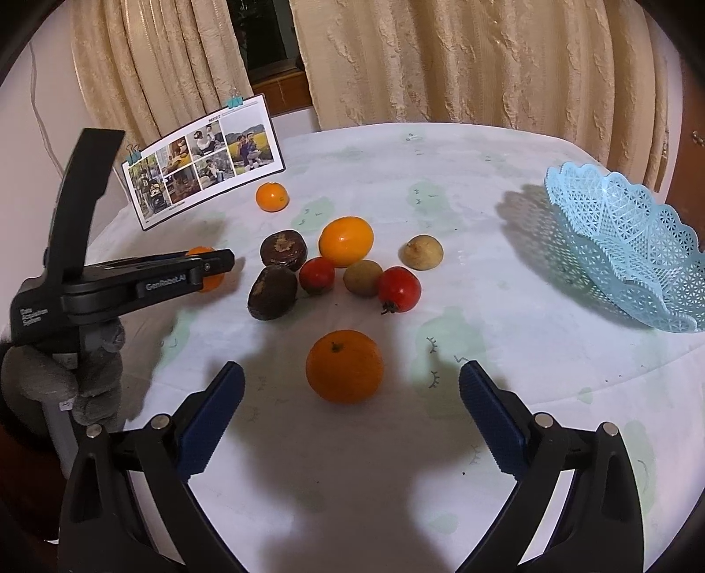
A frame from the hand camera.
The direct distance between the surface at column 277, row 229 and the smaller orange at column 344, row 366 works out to 20cm.
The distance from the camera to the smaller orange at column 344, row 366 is 12cm.
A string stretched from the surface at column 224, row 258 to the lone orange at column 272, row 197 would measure 13cm.
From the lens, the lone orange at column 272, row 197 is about 29cm away.
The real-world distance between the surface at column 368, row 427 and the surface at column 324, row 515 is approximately 5cm.
